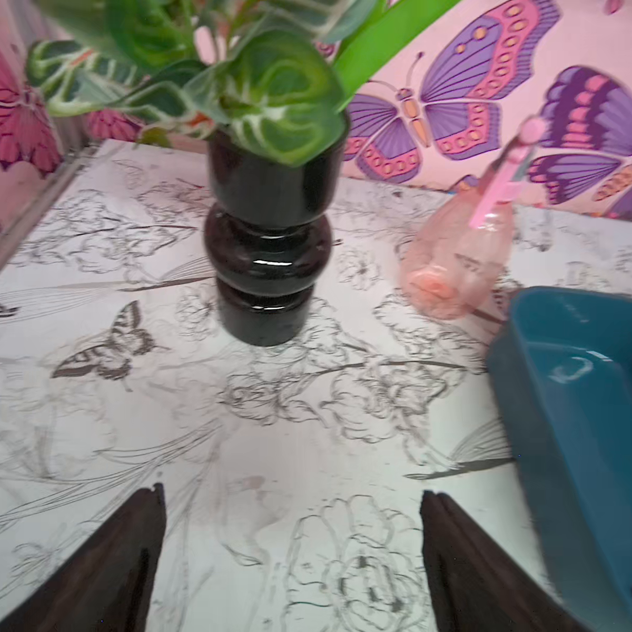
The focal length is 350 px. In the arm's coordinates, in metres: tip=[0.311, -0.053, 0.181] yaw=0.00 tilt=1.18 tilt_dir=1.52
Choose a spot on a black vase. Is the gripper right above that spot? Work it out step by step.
Black vase: at (266, 225)
Spot straight below the gripper: (260, 581)
Gap right in the image ≈ -0.012 m
Gap up in the image ≈ 0.167 m
Image right, in the arm's axes = (cos(yaw), sin(yaw)) = (cos(0.00), sin(0.00)) = (1.000, 0.000)
Image up, in the arm's axes = (-sin(yaw), cos(yaw)) = (0.000, 1.000)
Move = gap right · image right + gap up · image up = -0.012 · (1.000, 0.000) + 0.167 · (0.000, 1.000) = (-0.012, 0.167) m
Target = tip + move = (0.311, -0.053) + (-0.012, 0.167) = (0.299, 0.114) m
Distance to move = √((-0.012)² + 0.167²) = 0.167 m
Lined up (within 0.02 m)? 0.167 ≥ 0.02, so no
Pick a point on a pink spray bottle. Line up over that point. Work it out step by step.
Pink spray bottle: at (459, 251)
Spot straight below the gripper: (260, 581)
Gap right in the image ≈ 0.160 m
Gap up in the image ≈ 0.217 m
Image right, in the arm's axes = (cos(yaw), sin(yaw)) = (cos(0.00), sin(0.00)) = (1.000, 0.000)
Image up, in the arm's axes = (-sin(yaw), cos(yaw)) = (0.000, 1.000)
Move = gap right · image right + gap up · image up = 0.160 · (1.000, 0.000) + 0.217 · (0.000, 1.000) = (0.160, 0.217) m
Target = tip + move = (0.311, -0.053) + (0.160, 0.217) = (0.471, 0.164) m
Distance to move = √(0.160² + 0.217²) = 0.270 m
Lined up to begin with (within 0.02 m)? 0.270 ≥ 0.02, so no
